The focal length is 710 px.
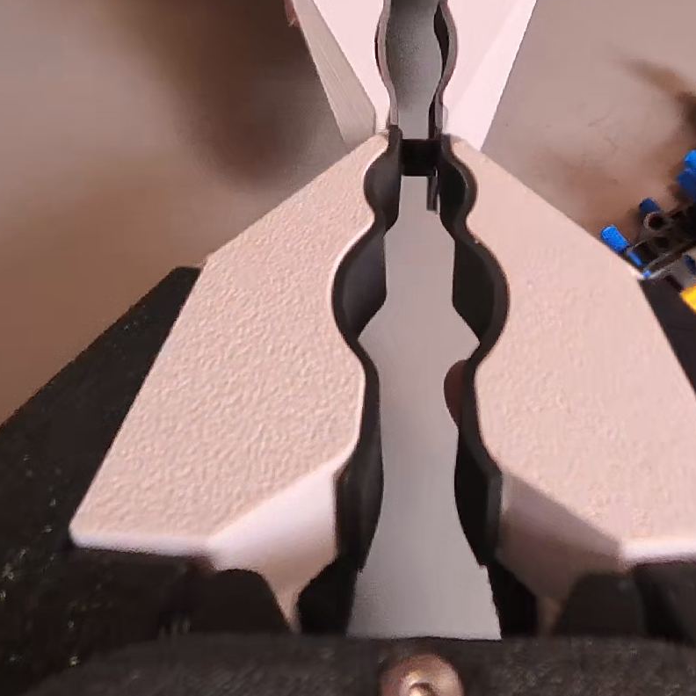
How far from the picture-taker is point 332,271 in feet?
0.31

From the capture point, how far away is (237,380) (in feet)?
0.27

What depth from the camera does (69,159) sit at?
0.24 meters

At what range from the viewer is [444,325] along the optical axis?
0.653ft

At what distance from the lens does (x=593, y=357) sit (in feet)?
0.27

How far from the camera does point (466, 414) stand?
7.8 centimetres

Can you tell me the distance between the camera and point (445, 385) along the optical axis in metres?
0.19

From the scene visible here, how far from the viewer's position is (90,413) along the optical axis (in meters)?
0.08

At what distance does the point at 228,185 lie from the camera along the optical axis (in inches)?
8.96
